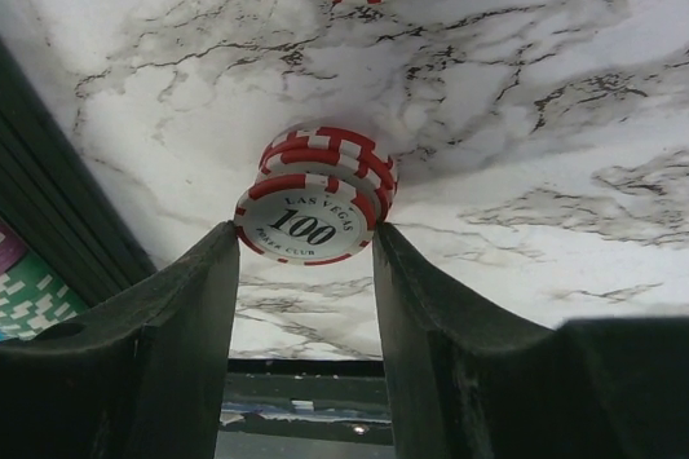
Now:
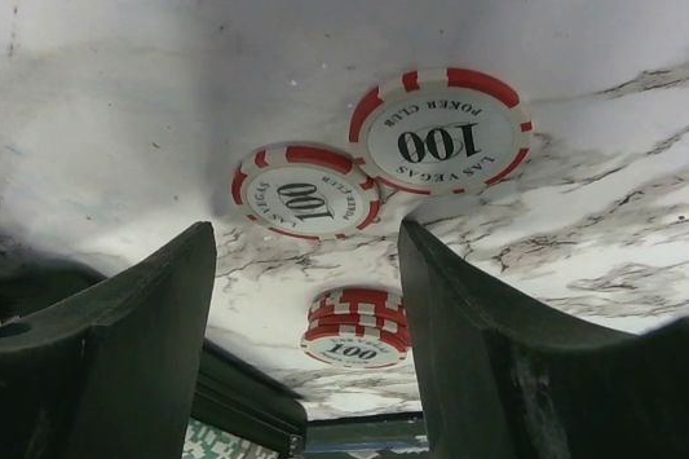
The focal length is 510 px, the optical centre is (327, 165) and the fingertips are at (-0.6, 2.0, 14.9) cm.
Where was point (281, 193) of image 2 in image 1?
out of view
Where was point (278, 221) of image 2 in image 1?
out of view
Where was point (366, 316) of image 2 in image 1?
[348, 156]
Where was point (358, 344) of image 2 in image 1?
[319, 211]
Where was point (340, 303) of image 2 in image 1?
[317, 135]
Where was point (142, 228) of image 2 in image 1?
out of view
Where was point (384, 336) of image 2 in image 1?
[359, 199]
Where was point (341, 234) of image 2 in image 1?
[369, 7]
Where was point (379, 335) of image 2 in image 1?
[354, 195]
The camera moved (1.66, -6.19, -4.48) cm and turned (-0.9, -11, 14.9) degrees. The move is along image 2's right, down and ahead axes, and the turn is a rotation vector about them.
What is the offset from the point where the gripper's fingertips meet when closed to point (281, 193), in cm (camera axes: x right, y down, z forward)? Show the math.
In image 1: out of view, so can't triangulate
Depth ≈ 13.9 cm
Right of the camera = (x − centre x) × depth / focal length = (281 − 327) × 13.9 / 510 = -1.3 cm
Down from the camera = (y − centre y) × depth / focal length = (193 − 165) × 13.9 / 510 = 0.8 cm
Offset = (right, down, depth) − fingertips = (-1.3, 0.8, 13.9) − (-0.6, 2.0, 14.9) = (-0.7, -1.2, -1.0) cm
Between the fingers? maybe
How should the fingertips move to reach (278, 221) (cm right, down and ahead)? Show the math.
In image 1: out of view, so can't triangulate
Depth ≈ 15.2 cm
Right of the camera = (x − centre x) × depth / focal length = (278 − 327) × 15.2 / 510 = -1.5 cm
Down from the camera = (y − centre y) × depth / focal length = (221 − 165) × 15.2 / 510 = 1.7 cm
Offset = (right, down, depth) − fingertips = (-1.5, 1.7, 15.2) − (-0.6, 2.0, 14.9) = (-0.9, -0.3, 0.3) cm
Between the fingers? yes
